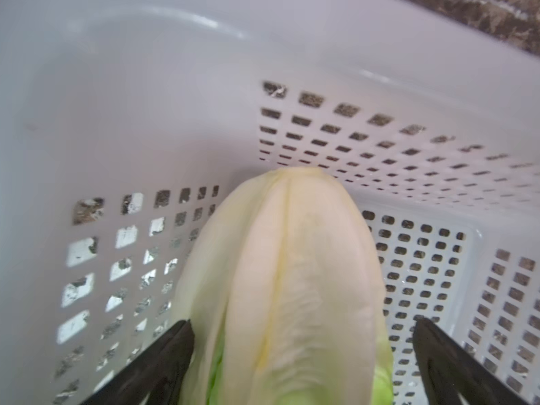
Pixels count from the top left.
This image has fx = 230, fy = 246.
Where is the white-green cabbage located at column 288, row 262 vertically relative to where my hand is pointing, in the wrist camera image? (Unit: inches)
up by 1.2 inches
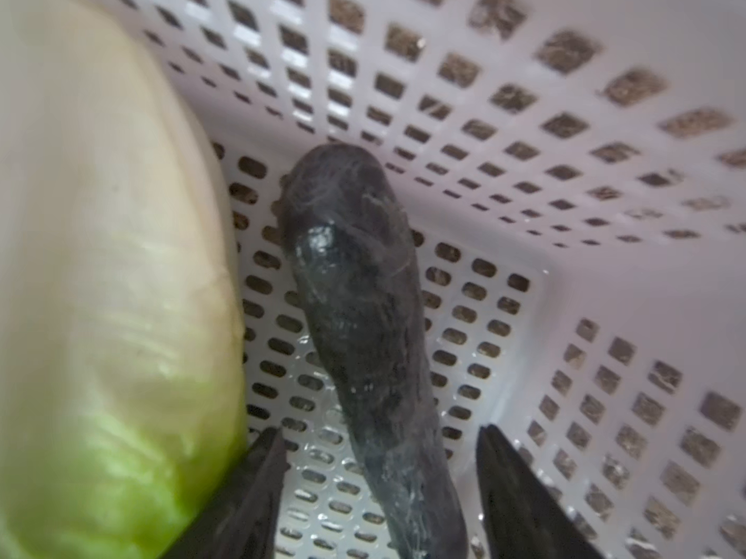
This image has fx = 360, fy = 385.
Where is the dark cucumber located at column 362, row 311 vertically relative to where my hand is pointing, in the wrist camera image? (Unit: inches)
up by 1.2 inches
